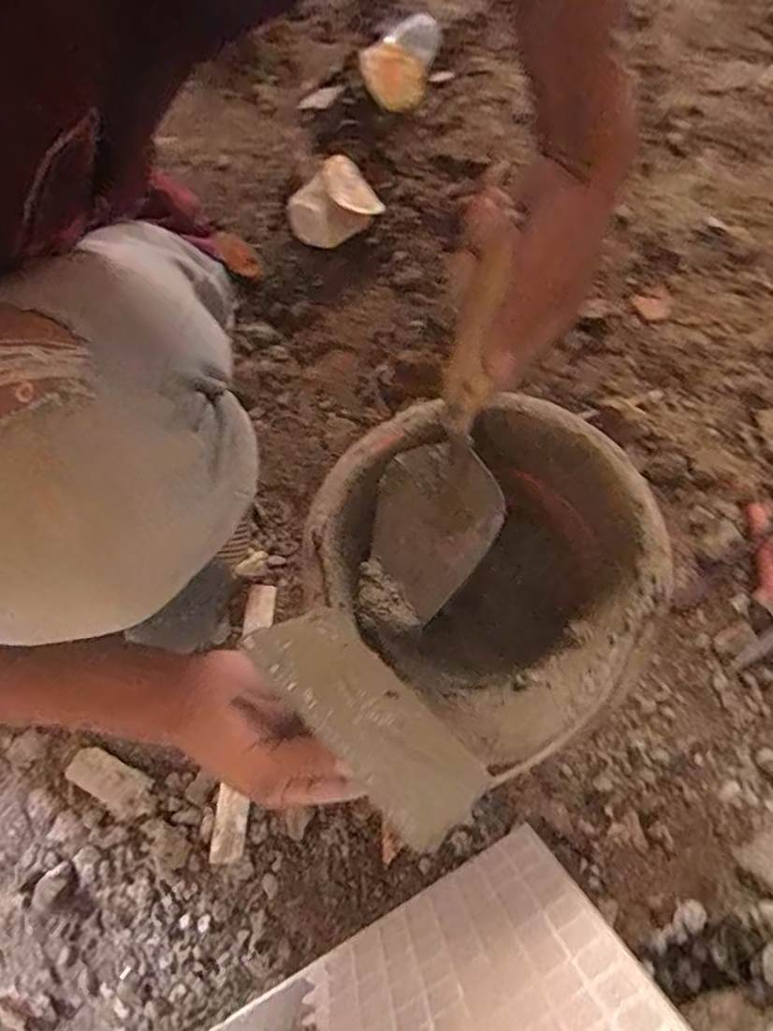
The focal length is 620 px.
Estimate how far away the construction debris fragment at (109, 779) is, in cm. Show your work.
Edges: (76, 752), (151, 812)
Real size ≈ 8.3 cm
Size in pixels = √((151 - 76)² + (812 - 752)²) = 96 px
Distance = focal length · real size / size in pixels = 620 · 8.3 / 96 = 53.6 cm
